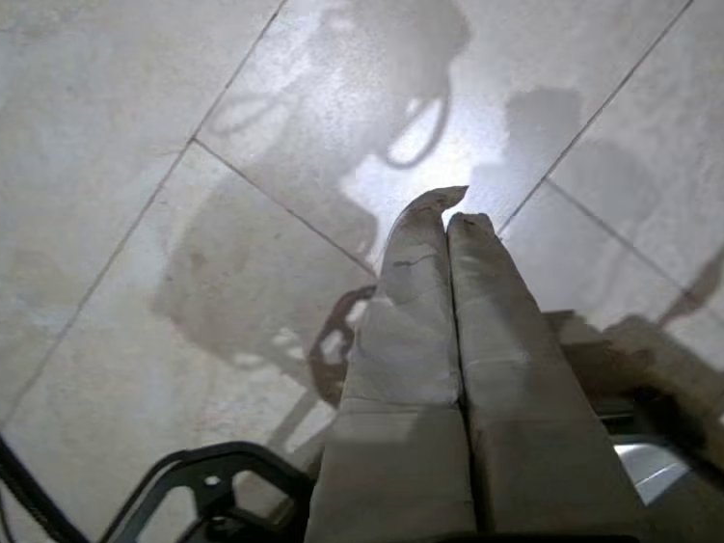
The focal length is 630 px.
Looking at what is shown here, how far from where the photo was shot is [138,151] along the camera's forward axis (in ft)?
2.347

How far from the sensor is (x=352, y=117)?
0.683m

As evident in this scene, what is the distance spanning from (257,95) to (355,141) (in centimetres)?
11.7

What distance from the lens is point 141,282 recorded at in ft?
2.486

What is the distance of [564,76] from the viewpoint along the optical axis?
65.3 cm

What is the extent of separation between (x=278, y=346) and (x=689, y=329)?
19.05 inches

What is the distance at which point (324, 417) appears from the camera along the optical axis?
0.783 m

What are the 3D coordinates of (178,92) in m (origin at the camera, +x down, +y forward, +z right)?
(-0.198, 0.693, -0.201)

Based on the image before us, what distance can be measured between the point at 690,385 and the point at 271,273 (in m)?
0.513

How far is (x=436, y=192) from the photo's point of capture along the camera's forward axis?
0.697 m

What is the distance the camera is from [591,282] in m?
0.706

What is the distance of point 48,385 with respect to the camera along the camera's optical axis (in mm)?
805

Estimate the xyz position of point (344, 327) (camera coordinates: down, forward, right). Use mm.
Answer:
(66, 750, -20)

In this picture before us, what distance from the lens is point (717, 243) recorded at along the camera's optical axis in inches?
26.86

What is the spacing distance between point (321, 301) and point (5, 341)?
403 millimetres

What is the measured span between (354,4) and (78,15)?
0.300 meters

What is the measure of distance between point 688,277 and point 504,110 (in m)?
0.284

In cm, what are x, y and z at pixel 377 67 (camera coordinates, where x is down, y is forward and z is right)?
(-21.8, 66.7, 1.7)
